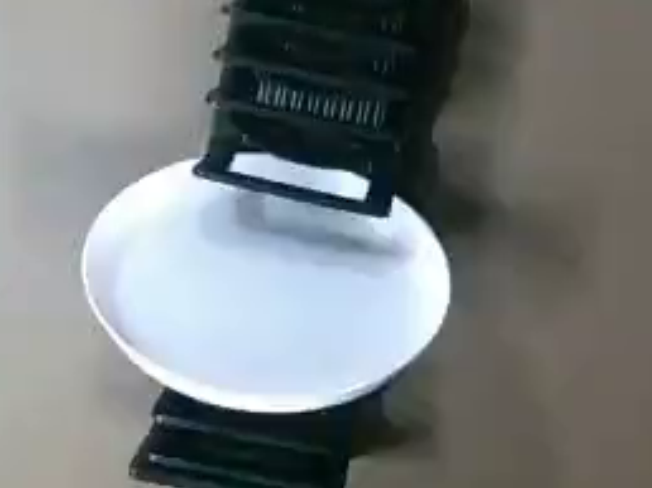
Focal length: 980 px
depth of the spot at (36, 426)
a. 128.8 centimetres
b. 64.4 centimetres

b

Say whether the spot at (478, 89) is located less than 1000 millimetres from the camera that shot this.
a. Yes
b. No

a

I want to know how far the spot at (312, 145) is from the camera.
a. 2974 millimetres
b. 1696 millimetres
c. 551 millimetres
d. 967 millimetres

c

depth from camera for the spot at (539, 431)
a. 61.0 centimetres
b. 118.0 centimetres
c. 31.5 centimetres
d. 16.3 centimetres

a

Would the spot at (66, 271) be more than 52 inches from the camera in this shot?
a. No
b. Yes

a

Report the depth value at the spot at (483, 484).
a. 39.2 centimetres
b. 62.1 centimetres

b

